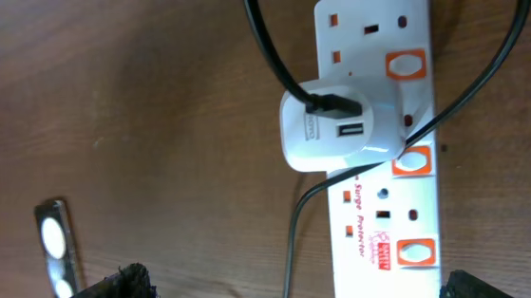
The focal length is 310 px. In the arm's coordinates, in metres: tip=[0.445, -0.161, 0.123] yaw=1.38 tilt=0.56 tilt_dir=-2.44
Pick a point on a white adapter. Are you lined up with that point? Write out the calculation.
White adapter: at (329, 143)
Going straight down, the gripper lands at: (375, 213)
Gap right in the image ≈ -0.018 m
Gap up in the image ≈ 0.042 m
Image right, in the arm's axes = (cos(yaw), sin(yaw)) = (cos(1.38), sin(1.38)) = (0.190, 0.982)
Image up, in the arm's axes = (-sin(yaw), cos(yaw)) = (-0.982, 0.190)
Move = gap right × image right + gap up × image up = -0.018 × (0.190, 0.982) + 0.042 × (-0.982, 0.190) = (-0.045, -0.010) m
Target = tip + move = (0.445, -0.161) + (-0.045, -0.010) = (0.400, -0.171) m
Distance to move = √((-0.045)² + (-0.010)²) = 0.046 m
Lined up (within 0.02 m)? 0.046 ≥ 0.02, so no
